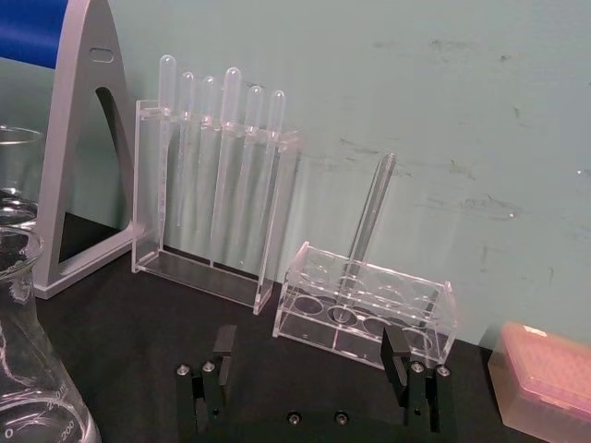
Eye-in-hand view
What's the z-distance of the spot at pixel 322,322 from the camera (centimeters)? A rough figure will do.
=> 36 cm
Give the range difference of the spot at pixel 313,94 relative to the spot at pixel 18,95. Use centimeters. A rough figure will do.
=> -11 cm
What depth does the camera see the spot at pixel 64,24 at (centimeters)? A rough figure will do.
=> 30 cm
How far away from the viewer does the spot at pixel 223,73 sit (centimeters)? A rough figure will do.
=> 38 cm
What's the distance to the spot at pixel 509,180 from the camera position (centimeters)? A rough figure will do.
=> 34 cm
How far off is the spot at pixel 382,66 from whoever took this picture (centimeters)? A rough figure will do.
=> 33 cm
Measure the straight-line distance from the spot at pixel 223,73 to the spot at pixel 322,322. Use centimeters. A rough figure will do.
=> 28 cm
